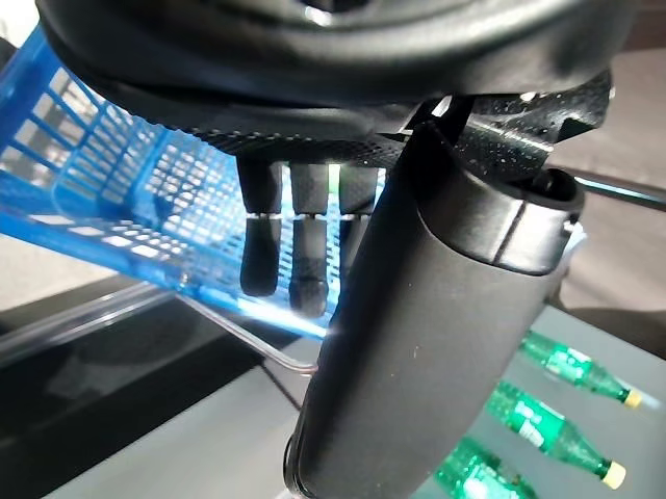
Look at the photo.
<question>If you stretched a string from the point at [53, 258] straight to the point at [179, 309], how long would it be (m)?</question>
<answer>0.206 metres</answer>
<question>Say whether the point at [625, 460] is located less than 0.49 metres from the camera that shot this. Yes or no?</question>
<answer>No</answer>
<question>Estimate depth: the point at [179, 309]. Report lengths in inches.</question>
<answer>24.2 inches</answer>
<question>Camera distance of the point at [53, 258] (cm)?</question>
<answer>54.3 centimetres</answer>
